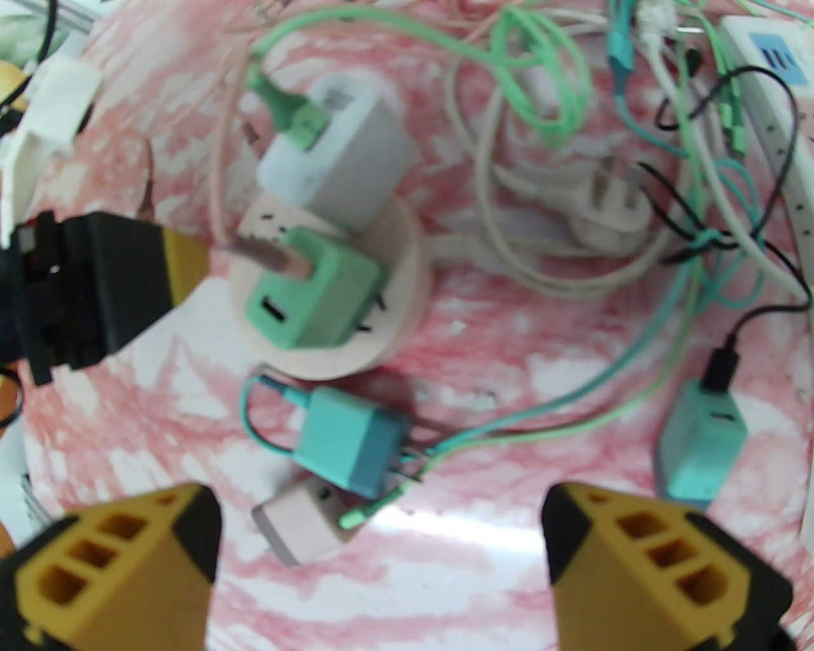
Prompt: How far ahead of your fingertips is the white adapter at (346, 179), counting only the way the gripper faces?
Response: 92 millimetres.

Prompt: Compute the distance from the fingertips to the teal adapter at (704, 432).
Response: 113 millimetres.

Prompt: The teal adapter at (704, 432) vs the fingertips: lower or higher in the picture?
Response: Higher.

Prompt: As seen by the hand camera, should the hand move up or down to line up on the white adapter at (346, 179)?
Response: Up.

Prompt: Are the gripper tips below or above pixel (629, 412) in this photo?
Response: Below.

